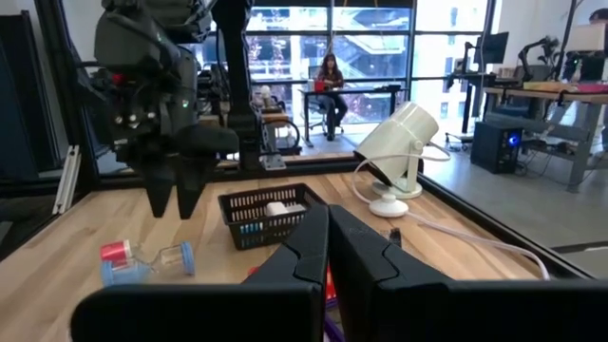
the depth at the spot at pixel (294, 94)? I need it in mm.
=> ~4395 millimeters
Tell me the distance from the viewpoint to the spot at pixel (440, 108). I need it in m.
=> ~4.700 meters
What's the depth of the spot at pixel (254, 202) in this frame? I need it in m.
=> ~0.537 meters
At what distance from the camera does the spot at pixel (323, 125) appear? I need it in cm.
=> ~420.0 centimeters
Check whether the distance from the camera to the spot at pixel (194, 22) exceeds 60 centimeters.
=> no
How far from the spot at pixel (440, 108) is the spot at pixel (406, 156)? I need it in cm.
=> ~462.8 centimeters
